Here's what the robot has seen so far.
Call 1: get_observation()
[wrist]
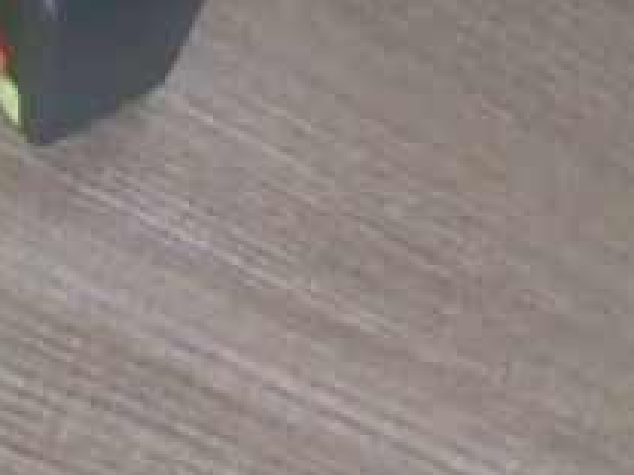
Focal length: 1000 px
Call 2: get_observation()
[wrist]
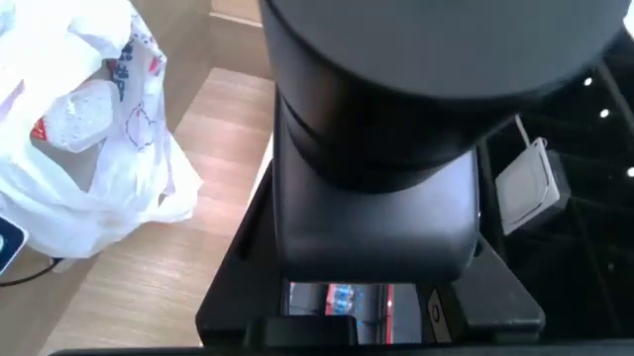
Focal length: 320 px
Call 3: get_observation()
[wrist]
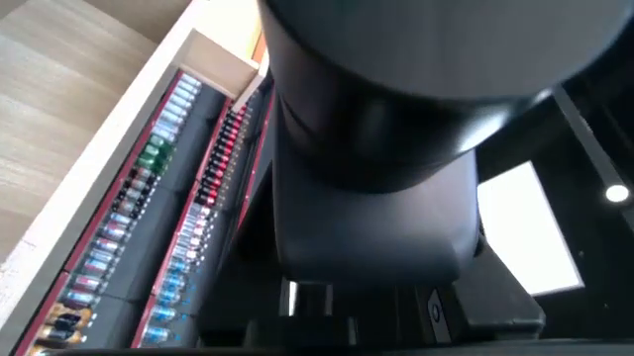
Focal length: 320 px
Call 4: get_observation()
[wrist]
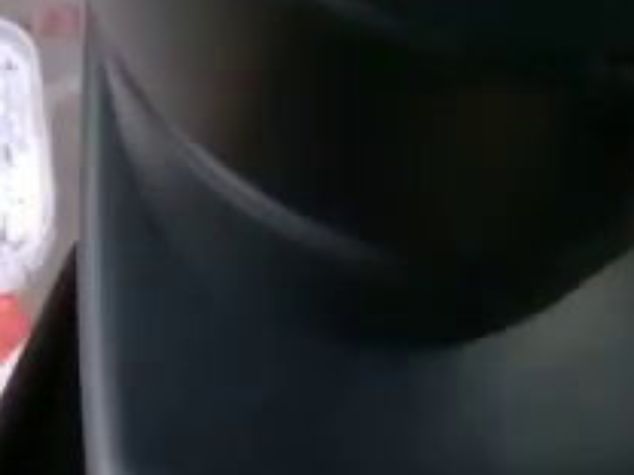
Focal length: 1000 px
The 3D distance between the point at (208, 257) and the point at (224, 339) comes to 0.6 cm.
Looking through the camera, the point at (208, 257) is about 6.5 cm away.
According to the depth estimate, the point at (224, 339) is 6.7 cm from the camera.
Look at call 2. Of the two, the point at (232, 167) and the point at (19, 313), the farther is the point at (232, 167).
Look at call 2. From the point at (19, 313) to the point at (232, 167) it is 37.3 cm.
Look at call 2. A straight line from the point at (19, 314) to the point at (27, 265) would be 6.9 cm long.
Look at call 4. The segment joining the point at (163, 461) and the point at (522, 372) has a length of 2.5 cm.
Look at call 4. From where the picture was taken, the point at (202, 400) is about 6.6 cm away.
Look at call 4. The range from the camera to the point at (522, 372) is 6.9 cm.
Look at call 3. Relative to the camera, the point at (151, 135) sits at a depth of 206.0 cm.
